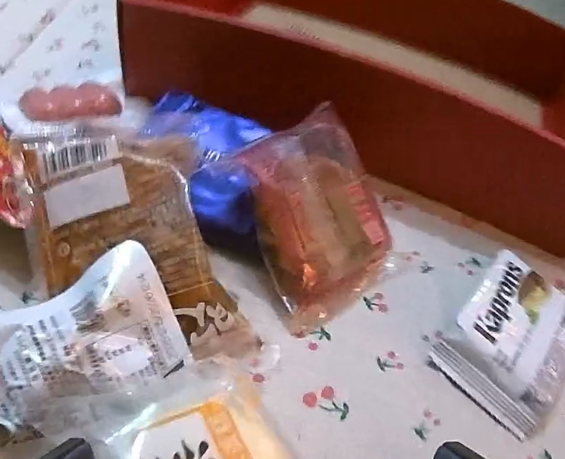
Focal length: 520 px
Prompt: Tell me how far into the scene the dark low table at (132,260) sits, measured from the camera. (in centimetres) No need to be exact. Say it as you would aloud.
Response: not in the image

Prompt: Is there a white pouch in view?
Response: yep

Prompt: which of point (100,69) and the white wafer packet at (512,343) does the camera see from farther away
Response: point (100,69)

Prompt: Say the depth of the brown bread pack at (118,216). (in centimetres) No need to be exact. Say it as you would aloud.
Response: twenty centimetres

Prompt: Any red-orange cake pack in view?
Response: yep

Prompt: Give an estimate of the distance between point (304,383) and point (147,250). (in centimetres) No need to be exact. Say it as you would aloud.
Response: eight centimetres

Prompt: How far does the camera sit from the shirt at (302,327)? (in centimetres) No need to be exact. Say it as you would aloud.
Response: not visible

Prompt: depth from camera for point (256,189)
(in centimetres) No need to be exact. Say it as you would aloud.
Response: twenty-one centimetres

